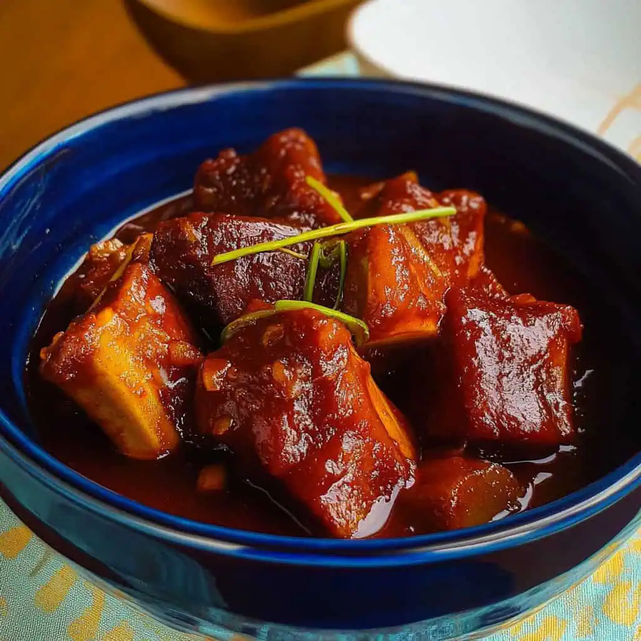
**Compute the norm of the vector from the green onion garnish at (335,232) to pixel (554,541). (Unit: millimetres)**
98 mm

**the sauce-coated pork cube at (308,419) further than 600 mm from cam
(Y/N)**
N

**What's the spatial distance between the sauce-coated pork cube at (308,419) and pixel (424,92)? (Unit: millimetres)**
151 mm

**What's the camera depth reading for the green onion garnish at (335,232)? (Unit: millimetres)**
292 mm

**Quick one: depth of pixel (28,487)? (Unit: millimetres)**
245 mm

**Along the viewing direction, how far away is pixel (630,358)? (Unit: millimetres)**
314 mm

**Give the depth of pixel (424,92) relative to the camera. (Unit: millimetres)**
373 mm

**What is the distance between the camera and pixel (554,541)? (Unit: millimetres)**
237 mm

